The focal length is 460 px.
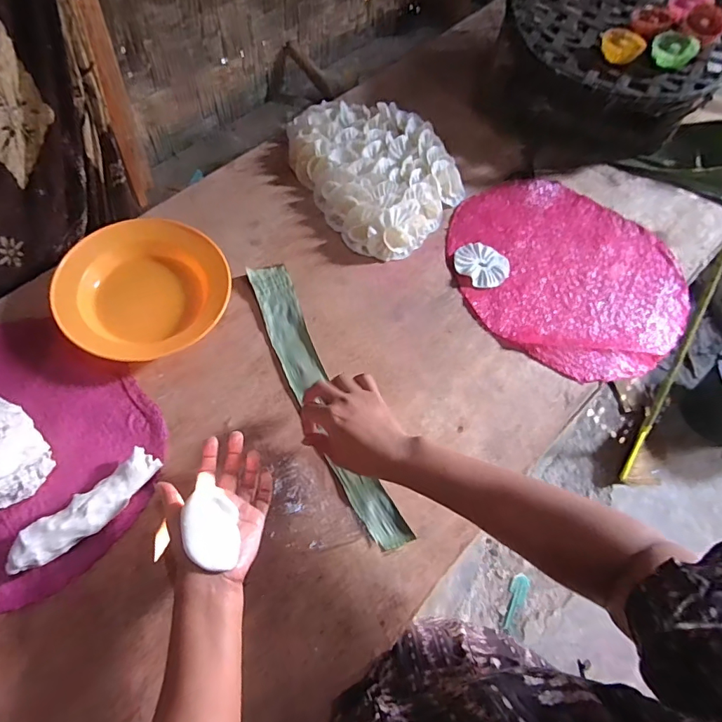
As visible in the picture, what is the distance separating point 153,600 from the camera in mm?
437

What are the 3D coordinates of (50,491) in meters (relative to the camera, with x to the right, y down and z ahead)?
(-0.345, 0.146, 0.473)

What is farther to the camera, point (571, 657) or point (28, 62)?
point (571, 657)

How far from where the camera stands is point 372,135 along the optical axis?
796mm

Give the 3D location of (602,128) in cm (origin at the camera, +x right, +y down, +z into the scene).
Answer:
(37.1, -35.7, 80.6)

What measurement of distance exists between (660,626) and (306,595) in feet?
1.02

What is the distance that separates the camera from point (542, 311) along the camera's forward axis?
0.70 m

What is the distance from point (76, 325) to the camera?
1.847 feet

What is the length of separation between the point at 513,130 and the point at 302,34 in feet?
1.50

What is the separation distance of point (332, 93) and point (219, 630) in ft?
3.16

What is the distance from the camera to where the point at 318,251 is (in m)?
0.70

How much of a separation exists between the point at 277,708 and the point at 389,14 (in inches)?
51.87

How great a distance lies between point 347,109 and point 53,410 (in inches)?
25.87

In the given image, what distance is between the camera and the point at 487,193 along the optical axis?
2.651 ft

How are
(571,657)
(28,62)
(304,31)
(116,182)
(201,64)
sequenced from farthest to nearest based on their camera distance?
1. (571,657)
2. (304,31)
3. (201,64)
4. (116,182)
5. (28,62)

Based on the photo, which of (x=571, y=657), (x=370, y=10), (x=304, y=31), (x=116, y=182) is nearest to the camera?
(x=116, y=182)

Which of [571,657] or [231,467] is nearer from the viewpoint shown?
[231,467]

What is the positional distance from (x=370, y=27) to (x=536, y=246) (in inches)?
27.41

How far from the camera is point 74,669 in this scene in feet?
1.29

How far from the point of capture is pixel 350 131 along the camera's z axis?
795 mm

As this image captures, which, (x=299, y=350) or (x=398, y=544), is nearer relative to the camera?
(x=398, y=544)

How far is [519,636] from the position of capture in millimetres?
1325

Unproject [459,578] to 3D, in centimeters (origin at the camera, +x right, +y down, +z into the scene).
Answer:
(28.8, 65.9, 135.5)
